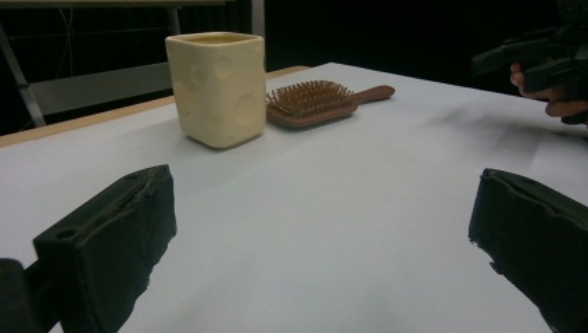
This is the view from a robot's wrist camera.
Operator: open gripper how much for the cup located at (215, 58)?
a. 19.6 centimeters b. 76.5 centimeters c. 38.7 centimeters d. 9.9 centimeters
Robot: d. 9.9 centimeters
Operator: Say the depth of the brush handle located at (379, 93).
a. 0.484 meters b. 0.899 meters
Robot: a. 0.484 meters
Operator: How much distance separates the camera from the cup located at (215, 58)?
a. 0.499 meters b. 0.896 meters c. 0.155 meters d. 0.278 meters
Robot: d. 0.278 meters
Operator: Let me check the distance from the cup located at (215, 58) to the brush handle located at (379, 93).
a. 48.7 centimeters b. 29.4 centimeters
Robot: b. 29.4 centimeters
